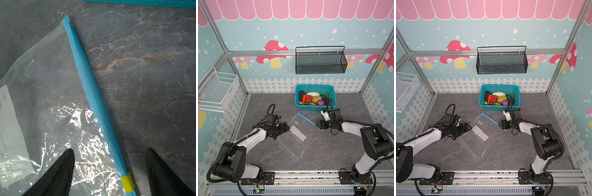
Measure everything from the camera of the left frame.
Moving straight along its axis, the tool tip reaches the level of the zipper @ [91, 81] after 8 cm.
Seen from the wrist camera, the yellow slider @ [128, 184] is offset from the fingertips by 2 cm to the right.
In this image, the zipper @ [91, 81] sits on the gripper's left.
